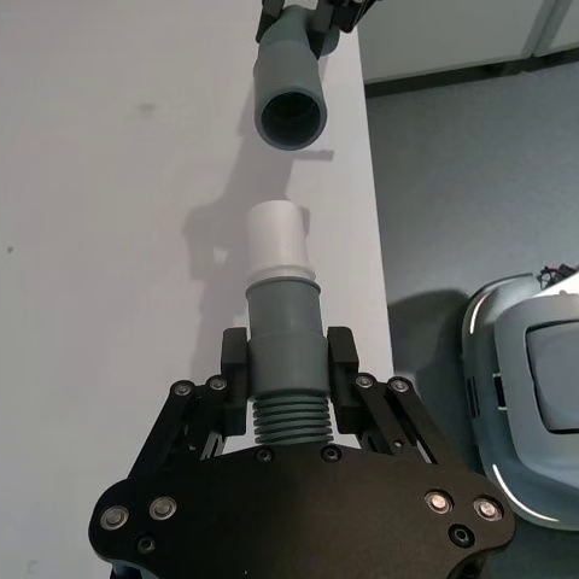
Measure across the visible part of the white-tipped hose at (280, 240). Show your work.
Actual size ≈ 2.2 cm
Edges: (249, 243), (304, 239)
Size in the image = √((304 − 249)² + (243 − 239)²) = 55 px
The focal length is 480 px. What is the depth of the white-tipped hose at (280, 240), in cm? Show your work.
Distance = focal length × actual size / size in the image = 480 × 2.2 / 55 = 19.2 cm
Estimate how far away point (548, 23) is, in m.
1.01
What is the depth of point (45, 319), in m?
0.34
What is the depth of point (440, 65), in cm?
107.9
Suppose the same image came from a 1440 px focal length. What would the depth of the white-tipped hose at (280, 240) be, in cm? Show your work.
Distance = focal length × actual size / size in the image = 1440 × 2.2 / 55 = 57.6 cm
